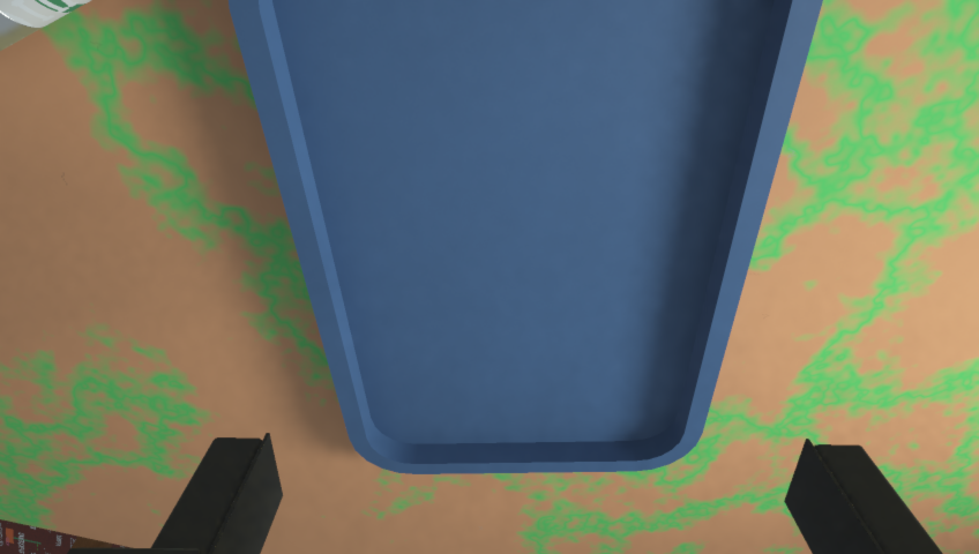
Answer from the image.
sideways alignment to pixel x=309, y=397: 7.9cm left
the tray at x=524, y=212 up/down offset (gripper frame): 2.6cm up
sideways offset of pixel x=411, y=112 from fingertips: 3.0cm left
